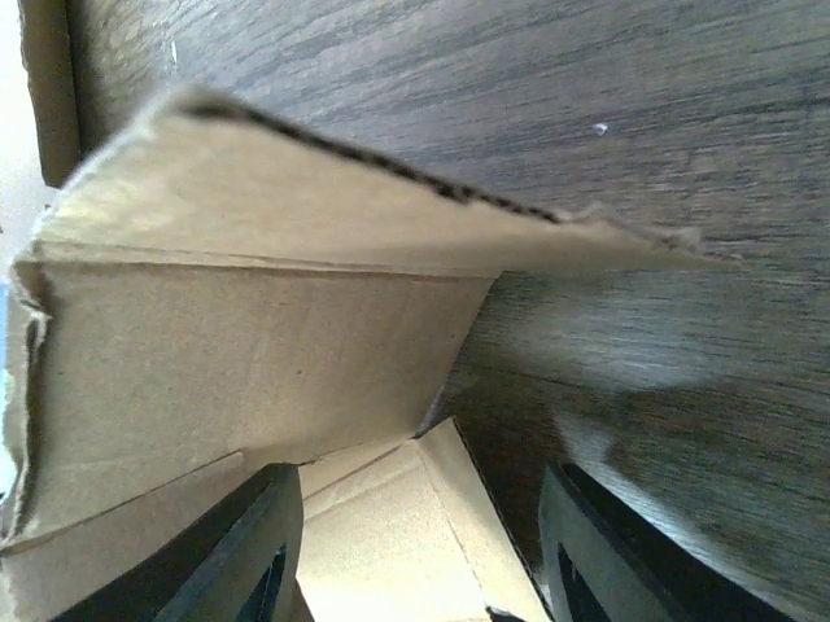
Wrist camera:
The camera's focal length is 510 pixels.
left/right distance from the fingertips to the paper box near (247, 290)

0.026 metres to the left

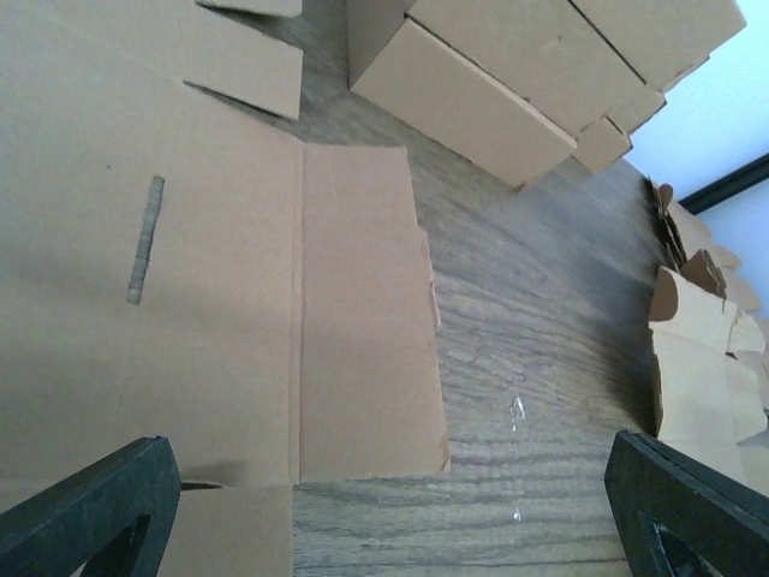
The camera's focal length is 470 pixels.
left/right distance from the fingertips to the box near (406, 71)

0.011 metres to the right

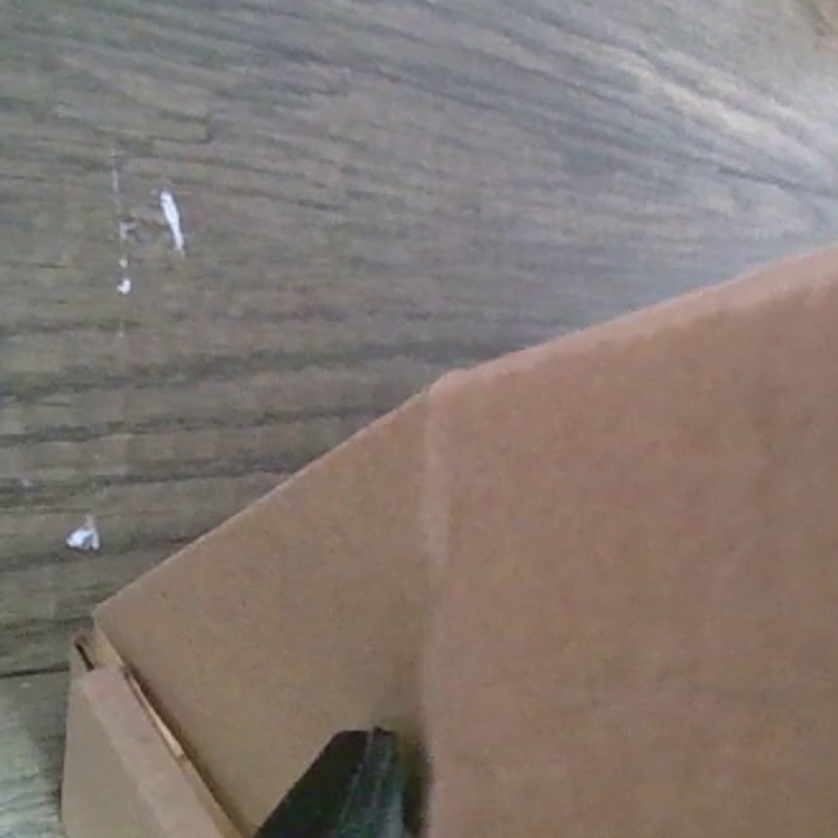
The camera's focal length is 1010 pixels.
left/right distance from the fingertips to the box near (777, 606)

0.021 metres to the right

